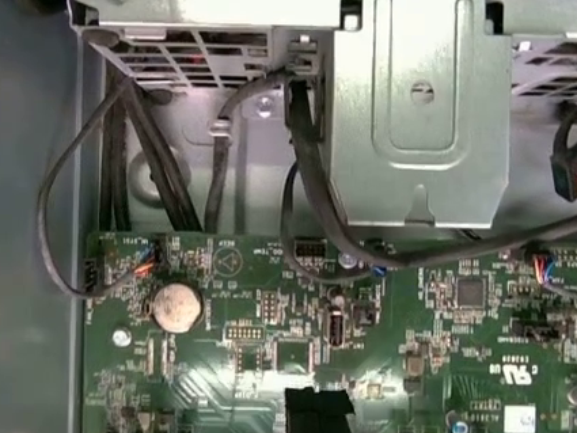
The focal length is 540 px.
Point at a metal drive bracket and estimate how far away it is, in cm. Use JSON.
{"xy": [418, 88], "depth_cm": 14.4}
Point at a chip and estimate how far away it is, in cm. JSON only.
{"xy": [470, 288], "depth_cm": 22.5}
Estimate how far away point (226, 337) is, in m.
0.225
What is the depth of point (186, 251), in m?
0.226
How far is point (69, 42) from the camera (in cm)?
21.0
